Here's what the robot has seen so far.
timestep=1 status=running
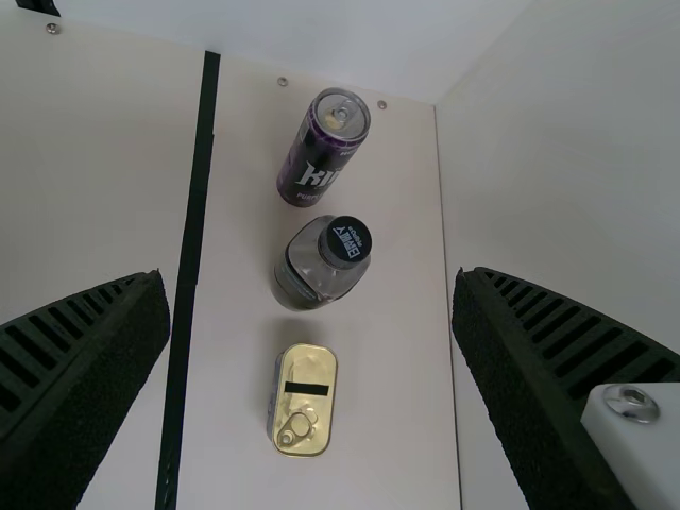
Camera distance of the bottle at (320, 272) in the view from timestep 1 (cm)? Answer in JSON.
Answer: {"answer_cm": 33.8}
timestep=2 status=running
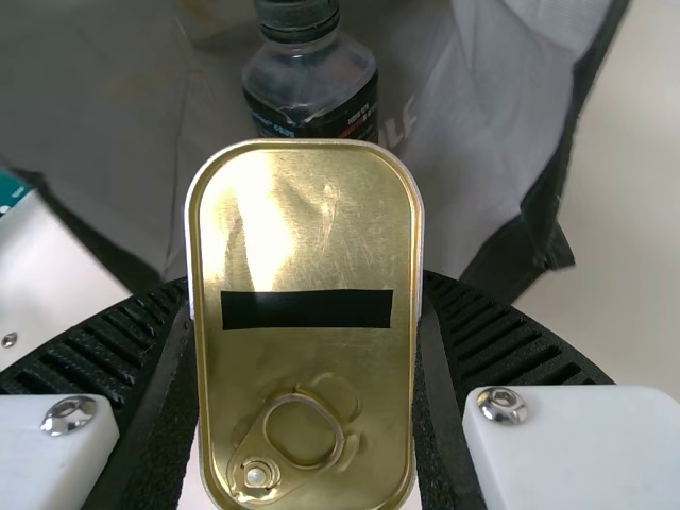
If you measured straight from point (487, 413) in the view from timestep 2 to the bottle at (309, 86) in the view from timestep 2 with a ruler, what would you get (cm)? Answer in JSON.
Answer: {"answer_cm": 18.8}
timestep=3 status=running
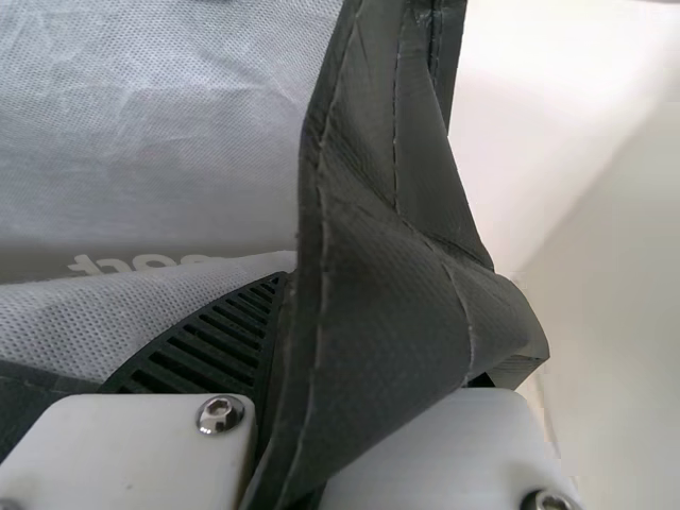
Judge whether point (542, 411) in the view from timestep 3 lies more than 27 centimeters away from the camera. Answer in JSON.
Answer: {"answer": true}
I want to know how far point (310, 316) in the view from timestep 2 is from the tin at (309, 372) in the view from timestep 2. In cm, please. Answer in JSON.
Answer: {"answer_cm": 1.4}
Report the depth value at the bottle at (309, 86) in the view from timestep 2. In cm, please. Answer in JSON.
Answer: {"answer_cm": 21.0}
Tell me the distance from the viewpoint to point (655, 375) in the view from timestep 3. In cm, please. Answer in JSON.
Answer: {"answer_cm": 31.7}
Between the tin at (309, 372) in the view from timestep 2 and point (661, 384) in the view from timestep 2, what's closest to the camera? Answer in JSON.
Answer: {"answer": "tin at (309, 372) in the view from timestep 2"}
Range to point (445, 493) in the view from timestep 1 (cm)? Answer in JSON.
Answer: {"answer_cm": 46.0}
